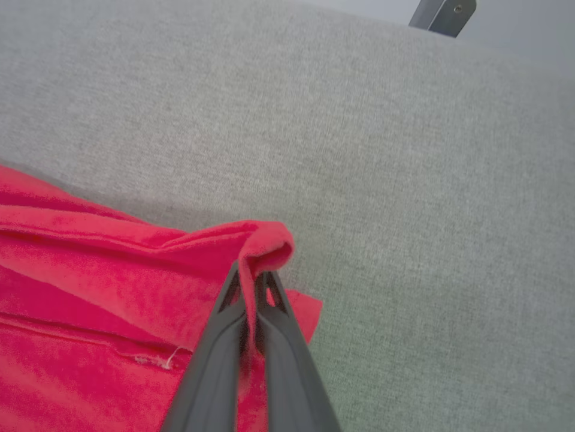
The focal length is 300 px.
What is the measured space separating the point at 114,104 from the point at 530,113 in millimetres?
305

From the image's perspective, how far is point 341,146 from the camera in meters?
0.20

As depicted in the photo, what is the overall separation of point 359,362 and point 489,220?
0.12 metres

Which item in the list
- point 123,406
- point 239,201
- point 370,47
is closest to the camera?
point 123,406

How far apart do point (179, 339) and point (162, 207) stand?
0.08m

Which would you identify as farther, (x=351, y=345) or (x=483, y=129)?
(x=483, y=129)

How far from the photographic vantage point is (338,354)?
0.16 m

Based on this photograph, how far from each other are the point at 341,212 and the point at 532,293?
12.1 centimetres

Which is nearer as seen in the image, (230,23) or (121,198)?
(121,198)

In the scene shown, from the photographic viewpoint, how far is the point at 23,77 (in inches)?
8.12

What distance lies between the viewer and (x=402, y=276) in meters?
0.18

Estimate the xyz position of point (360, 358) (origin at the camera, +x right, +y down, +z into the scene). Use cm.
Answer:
(4.0, 7.7, 15.9)

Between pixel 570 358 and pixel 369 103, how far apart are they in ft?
0.65

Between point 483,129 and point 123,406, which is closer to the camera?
point 123,406

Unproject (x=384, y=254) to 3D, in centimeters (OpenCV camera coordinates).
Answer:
(5.7, 2.3, 18.1)

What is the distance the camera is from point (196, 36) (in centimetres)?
23.7

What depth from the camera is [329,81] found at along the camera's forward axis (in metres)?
0.23

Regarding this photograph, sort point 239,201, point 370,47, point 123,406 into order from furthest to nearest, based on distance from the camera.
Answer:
point 370,47 → point 239,201 → point 123,406

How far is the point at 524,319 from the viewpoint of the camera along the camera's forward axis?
0.18m

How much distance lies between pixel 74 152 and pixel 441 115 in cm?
25.6

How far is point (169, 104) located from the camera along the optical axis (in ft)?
0.68

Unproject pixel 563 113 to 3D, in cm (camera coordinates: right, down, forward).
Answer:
(21.0, -7.7, 24.7)

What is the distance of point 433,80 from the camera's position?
24.1 cm
